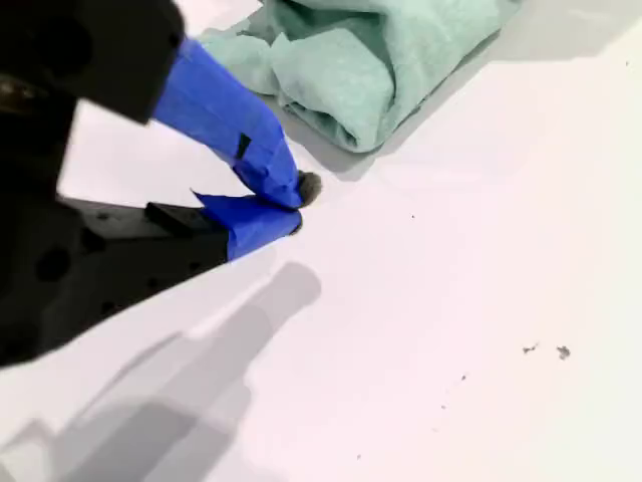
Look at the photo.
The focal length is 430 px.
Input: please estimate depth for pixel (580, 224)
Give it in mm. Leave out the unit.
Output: 131
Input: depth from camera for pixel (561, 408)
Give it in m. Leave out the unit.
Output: 0.104
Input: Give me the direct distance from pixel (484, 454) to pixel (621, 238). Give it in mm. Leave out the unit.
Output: 76
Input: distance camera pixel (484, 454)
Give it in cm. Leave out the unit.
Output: 10.2
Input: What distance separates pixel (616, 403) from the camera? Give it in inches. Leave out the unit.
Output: 4.0
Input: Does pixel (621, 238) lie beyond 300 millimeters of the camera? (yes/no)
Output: no
